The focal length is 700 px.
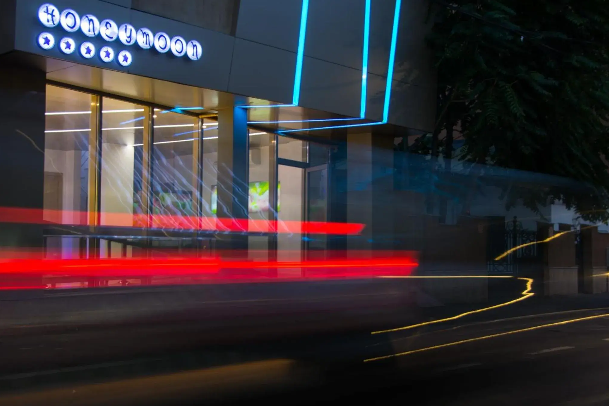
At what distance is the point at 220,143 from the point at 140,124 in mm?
1979

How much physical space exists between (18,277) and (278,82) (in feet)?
23.9

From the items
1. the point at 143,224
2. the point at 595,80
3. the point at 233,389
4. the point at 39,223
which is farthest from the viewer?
the point at 595,80

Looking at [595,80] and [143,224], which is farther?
[595,80]

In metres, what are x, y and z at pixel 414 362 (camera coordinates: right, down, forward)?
(1.47, 2.13, 9.36)

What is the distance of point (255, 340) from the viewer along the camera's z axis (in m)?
11.2

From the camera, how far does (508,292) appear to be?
2053 cm

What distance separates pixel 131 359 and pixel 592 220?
17352 millimetres

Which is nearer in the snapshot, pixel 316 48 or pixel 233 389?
pixel 233 389

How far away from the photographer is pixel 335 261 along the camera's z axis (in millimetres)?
14245

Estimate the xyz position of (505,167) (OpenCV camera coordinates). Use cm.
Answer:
(546, -98, 1900)

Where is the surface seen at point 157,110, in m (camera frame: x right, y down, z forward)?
(-3.42, -2.15, 16.17)

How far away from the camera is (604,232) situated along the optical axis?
968 inches

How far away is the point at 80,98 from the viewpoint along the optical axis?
14572 millimetres

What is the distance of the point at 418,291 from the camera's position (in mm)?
17248

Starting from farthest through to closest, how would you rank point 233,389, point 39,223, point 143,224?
point 143,224
point 39,223
point 233,389

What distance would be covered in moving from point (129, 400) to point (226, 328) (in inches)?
206

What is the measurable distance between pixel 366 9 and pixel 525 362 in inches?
423

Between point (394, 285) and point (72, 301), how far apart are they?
283 inches

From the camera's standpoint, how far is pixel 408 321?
45.7ft

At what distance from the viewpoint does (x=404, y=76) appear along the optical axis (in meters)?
18.7

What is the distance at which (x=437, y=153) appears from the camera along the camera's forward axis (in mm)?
20911

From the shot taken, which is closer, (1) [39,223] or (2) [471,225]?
(1) [39,223]
